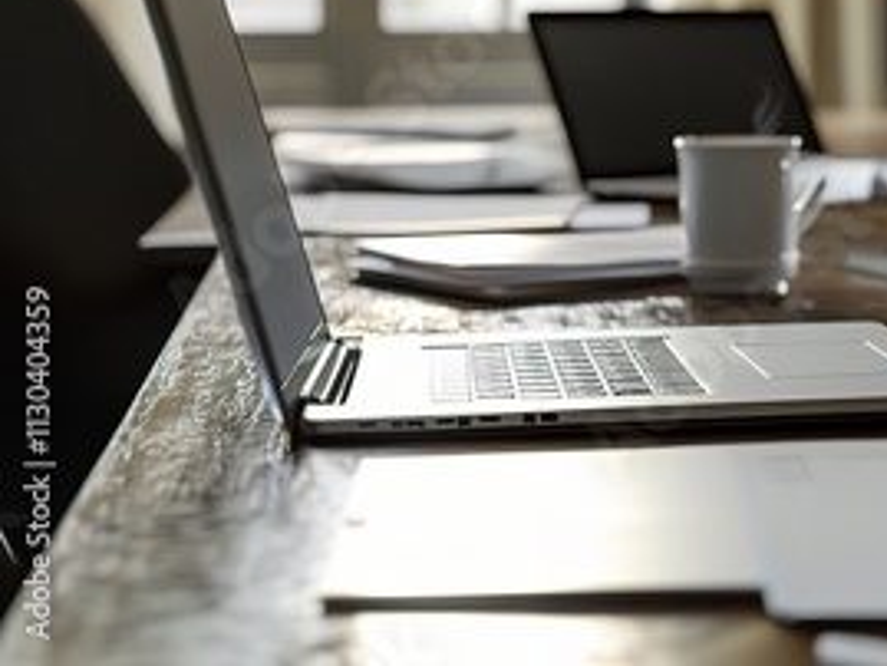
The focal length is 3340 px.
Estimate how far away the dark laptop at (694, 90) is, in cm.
292.6
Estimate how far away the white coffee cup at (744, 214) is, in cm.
213.2
